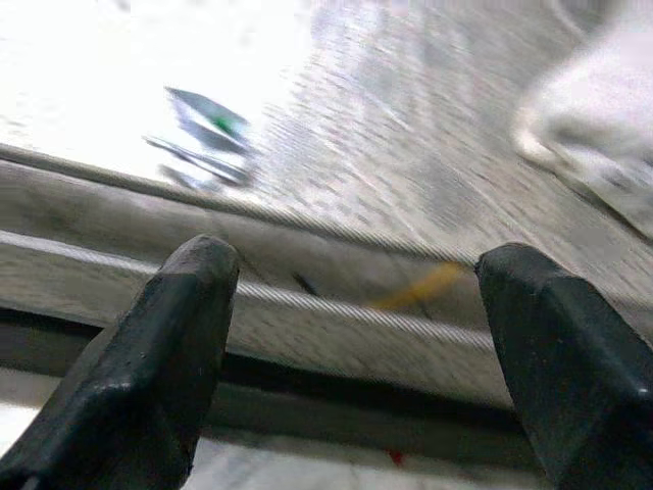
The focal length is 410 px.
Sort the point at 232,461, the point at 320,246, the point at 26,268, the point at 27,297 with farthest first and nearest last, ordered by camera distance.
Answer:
the point at 232,461 > the point at 27,297 > the point at 26,268 > the point at 320,246

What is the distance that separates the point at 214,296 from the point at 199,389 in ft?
0.056

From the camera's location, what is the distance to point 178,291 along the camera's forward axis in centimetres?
7.0

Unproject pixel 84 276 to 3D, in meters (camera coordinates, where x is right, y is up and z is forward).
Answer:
(-0.224, -0.032, 0.376)

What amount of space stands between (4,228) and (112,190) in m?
0.104

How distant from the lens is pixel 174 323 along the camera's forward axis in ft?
0.211

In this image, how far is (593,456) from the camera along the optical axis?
0.062 meters

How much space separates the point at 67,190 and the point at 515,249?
0.337 metres

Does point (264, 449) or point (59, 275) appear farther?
point (264, 449)

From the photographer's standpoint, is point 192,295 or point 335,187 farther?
point 335,187

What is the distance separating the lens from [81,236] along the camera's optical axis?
338 millimetres

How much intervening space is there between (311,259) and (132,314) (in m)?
0.276

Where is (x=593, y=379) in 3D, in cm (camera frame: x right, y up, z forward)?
(3.9, -2.0, 6.1)

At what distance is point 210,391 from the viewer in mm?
81

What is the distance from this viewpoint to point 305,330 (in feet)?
1.319

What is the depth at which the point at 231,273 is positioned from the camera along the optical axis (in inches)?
3.74

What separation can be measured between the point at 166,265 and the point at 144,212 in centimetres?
26.9

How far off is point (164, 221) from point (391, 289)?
7.63 inches

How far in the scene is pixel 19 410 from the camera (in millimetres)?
580

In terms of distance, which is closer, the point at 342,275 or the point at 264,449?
the point at 342,275

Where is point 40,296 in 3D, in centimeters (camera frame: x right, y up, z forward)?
(-29.5, -5.7, 42.0)

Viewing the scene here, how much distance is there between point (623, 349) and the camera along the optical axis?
2.37 inches

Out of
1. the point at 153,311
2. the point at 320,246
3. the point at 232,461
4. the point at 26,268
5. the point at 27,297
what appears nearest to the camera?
the point at 153,311
